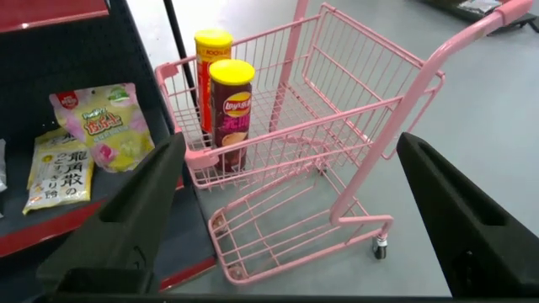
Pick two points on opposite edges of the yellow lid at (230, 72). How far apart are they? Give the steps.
Physical size ≈ 6.8 cm
Endpoints: (210, 72), (254, 72)
Apparent size = 254 - 210 = 44 px
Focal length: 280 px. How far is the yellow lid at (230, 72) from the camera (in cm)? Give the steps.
Depth = focal length * physical size / apparent size = 280 * 6.8 / 44 = 43.3 cm
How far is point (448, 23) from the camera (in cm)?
243.8
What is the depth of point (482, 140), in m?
1.507
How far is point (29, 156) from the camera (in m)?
0.716
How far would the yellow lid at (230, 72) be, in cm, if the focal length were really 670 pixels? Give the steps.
Depth = focal length * physical size / apparent size = 670 * 6.8 / 44 = 103.5 cm
